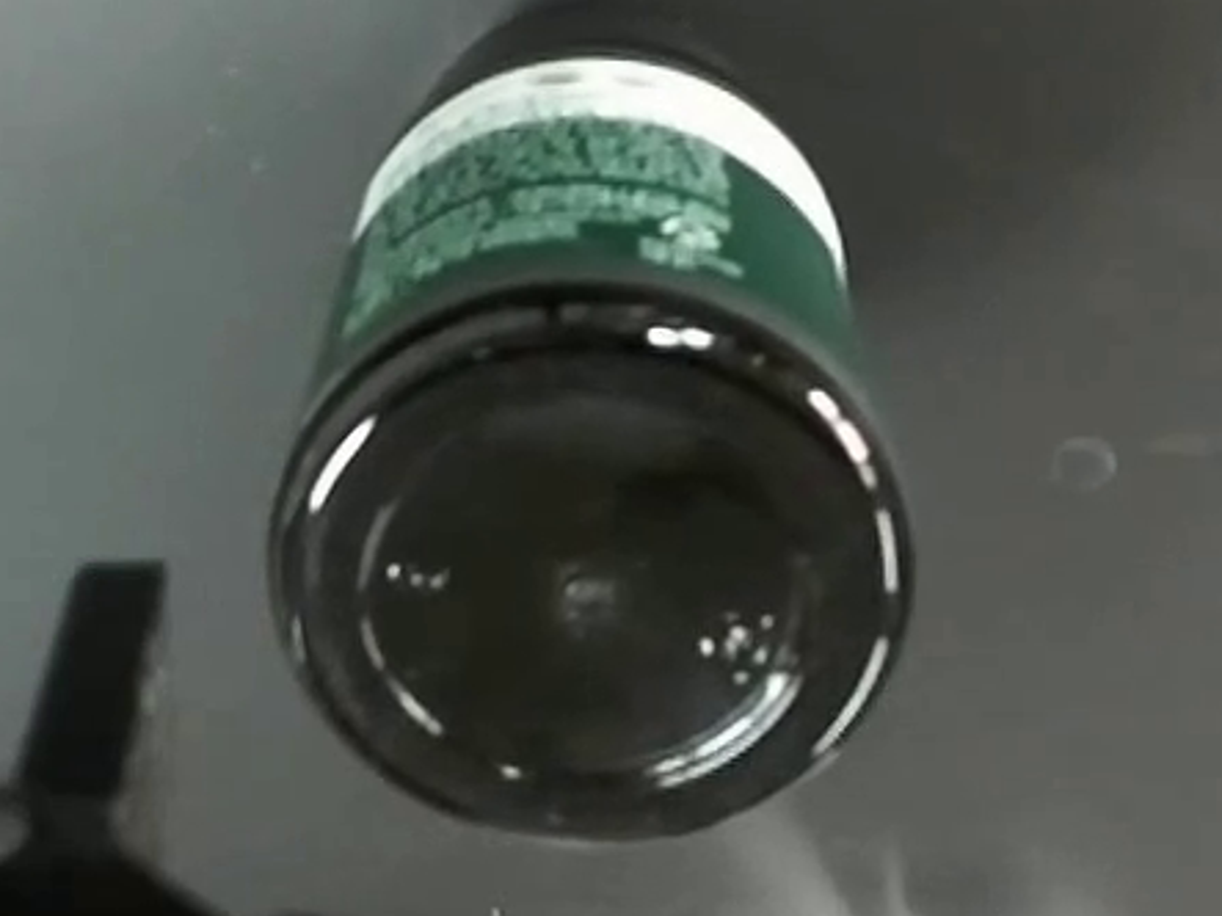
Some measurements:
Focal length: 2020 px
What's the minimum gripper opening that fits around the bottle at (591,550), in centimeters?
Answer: Something like 6 centimeters.
